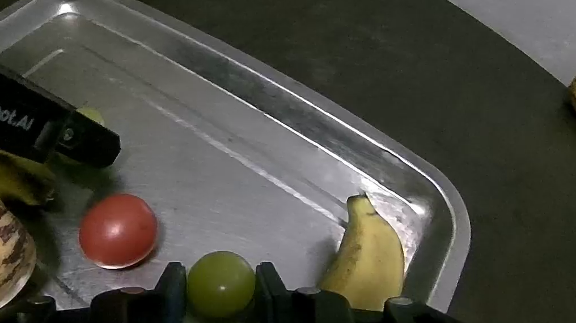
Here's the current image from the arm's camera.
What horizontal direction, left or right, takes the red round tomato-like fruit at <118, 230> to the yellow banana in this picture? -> right
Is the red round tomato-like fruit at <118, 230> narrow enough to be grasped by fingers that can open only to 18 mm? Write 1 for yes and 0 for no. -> 0
